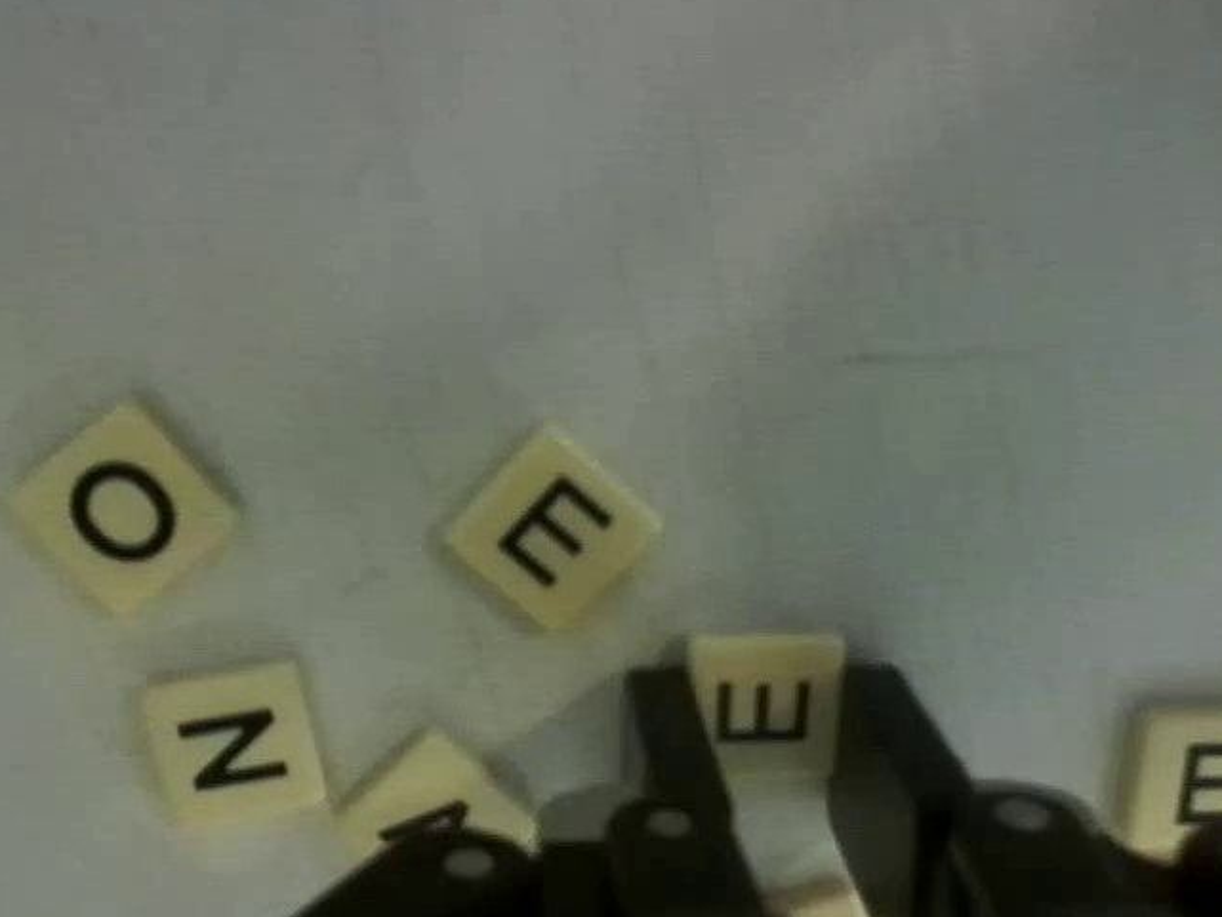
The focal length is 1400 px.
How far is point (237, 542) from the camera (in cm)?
16.1
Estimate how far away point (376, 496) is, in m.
0.160
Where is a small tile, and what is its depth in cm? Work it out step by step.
Location: (551, 530)
Endpoints: (490, 479), (612, 585)
Size in pixels = sqrt((612 - 490)**2 + (585 - 479)**2) = 162 px
Physical size ~ 1.9 cm
Distance from the camera = focal length * physical size / size in pixels = 1400 * 1.9 / 162 = 16.4 cm
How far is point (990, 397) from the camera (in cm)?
15.7
